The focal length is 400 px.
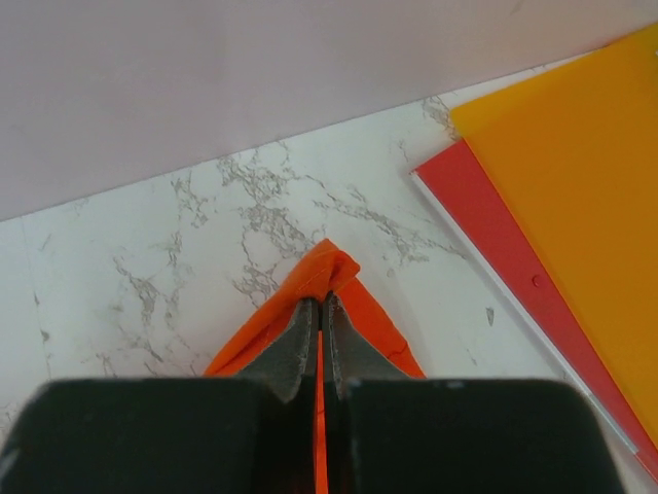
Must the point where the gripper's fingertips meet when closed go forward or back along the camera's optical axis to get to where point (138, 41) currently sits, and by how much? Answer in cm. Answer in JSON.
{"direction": "forward", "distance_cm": 3.7}

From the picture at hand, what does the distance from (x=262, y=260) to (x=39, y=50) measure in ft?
0.548

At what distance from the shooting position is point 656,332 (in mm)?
266

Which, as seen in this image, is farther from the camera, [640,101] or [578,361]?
[640,101]

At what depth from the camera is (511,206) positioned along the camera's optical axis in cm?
28.7

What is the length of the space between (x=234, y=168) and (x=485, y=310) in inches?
8.26

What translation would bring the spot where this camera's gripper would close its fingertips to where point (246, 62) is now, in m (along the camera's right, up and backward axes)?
(-0.043, 0.123, -0.072)

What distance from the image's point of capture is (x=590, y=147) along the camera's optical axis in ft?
0.992

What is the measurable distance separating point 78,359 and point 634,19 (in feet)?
1.582

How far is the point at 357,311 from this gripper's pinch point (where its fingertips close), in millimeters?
120

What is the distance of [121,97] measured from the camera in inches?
8.42

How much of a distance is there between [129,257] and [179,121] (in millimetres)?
103

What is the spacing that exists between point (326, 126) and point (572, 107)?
193 millimetres

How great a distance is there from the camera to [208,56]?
20.8cm

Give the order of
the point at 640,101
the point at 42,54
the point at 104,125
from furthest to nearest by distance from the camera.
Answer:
the point at 640,101 > the point at 104,125 > the point at 42,54

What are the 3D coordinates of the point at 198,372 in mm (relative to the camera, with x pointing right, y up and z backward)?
(-85, -82, -265)

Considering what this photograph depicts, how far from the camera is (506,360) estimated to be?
27.5 cm

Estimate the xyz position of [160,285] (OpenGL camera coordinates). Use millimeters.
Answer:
(-115, -26, -278)

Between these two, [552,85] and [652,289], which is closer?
[652,289]

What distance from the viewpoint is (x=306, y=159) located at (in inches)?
12.05

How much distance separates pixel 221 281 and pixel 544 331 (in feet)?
0.726

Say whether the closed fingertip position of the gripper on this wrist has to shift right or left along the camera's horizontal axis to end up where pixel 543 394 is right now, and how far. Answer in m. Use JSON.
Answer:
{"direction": "right", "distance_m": 0.020}

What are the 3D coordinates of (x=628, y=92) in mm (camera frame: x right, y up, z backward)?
(240, 124, -317)

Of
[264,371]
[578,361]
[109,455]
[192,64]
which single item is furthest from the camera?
[578,361]

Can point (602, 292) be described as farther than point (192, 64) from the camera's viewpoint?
Yes

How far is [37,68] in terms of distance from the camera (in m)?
0.181

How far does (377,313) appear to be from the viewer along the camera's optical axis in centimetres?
27.2
